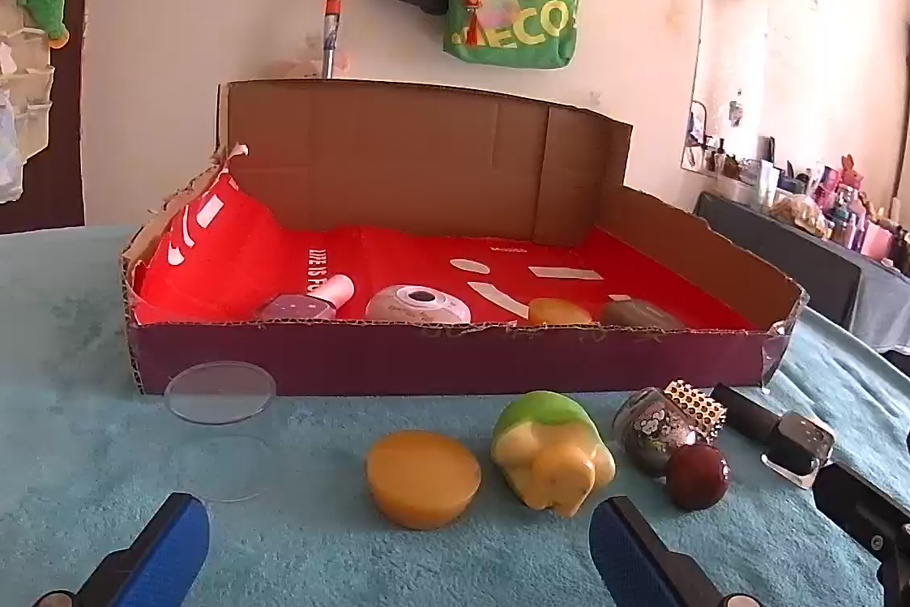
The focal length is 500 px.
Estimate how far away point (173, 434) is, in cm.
18.1
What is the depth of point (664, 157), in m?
1.25
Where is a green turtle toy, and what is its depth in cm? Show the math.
Pixel: (546, 446)
Opposite edges: (509, 482), (594, 423)
Span in pixels = sqrt((594 - 509)^2 + (482 - 423)^2) = 103 px
Actual span: about 3.5 cm
Distance from the camera = focal length * actual span / span in pixels = 500 * 3.5 / 103 = 17.0 cm
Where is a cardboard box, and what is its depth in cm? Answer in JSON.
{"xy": [425, 160], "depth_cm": 41.3}
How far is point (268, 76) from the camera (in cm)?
109.3
